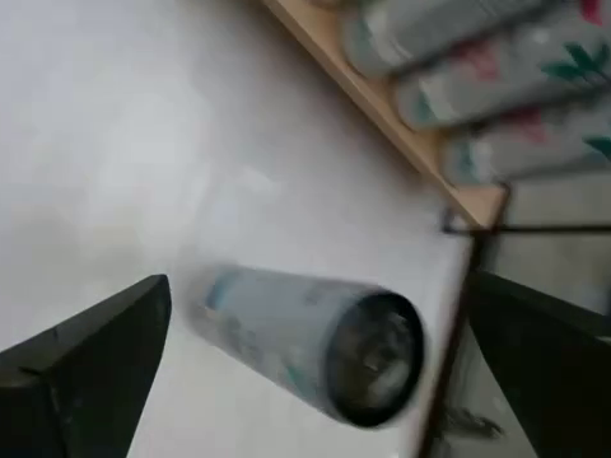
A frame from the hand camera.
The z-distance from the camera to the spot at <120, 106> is 10 inches.
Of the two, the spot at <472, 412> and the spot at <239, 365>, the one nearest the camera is the spot at <239, 365>.
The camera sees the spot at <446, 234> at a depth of 17 inches.
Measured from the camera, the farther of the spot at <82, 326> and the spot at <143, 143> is the spot at <143, 143>.
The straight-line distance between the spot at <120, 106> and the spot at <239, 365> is 8 inches.
